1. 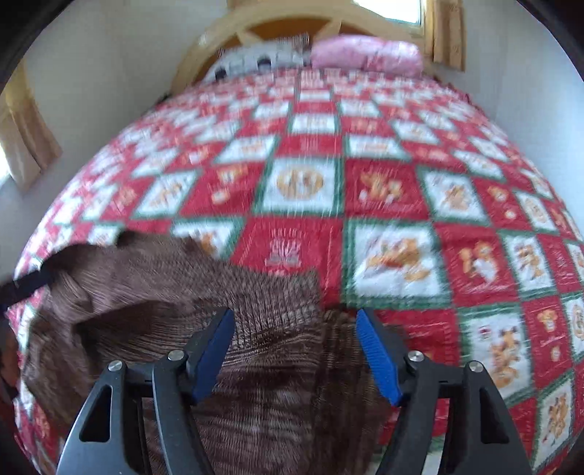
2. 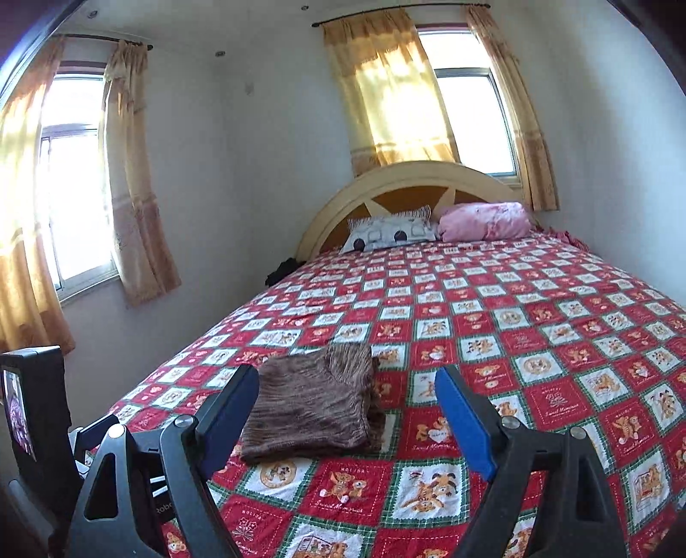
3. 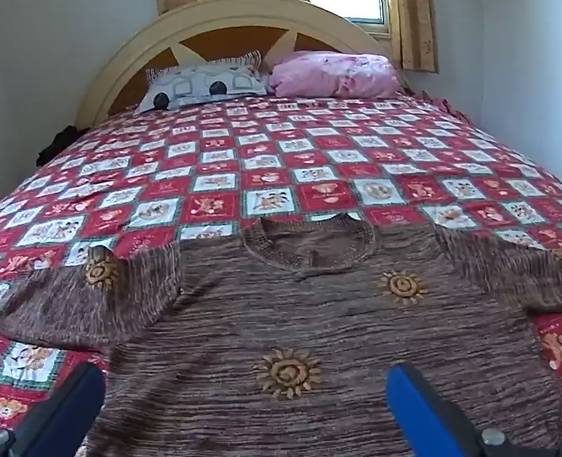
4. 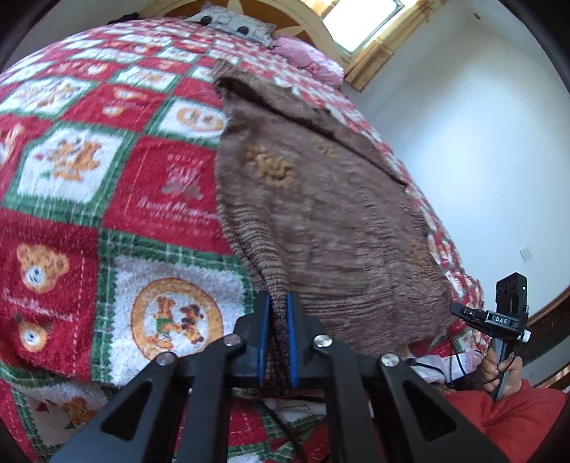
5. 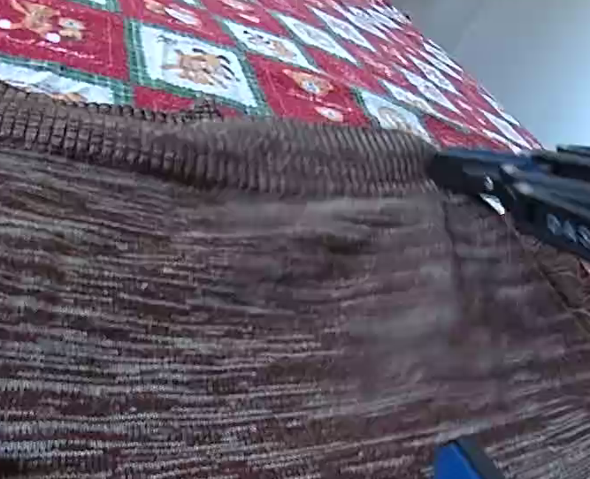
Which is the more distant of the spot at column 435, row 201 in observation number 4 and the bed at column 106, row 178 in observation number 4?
spot at column 435, row 201 in observation number 4
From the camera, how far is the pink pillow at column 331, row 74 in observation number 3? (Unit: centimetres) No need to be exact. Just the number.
137
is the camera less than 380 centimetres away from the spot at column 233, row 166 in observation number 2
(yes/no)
yes
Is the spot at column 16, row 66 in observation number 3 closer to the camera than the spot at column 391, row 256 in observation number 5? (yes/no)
no
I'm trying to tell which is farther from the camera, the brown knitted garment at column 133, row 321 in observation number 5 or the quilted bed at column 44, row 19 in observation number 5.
quilted bed
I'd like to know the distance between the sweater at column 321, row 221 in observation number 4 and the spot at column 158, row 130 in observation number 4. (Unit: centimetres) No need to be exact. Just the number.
16
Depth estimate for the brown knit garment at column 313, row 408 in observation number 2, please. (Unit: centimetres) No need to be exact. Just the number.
36
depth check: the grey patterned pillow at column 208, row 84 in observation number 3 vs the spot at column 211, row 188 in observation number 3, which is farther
grey patterned pillow at column 208, row 84 in observation number 3
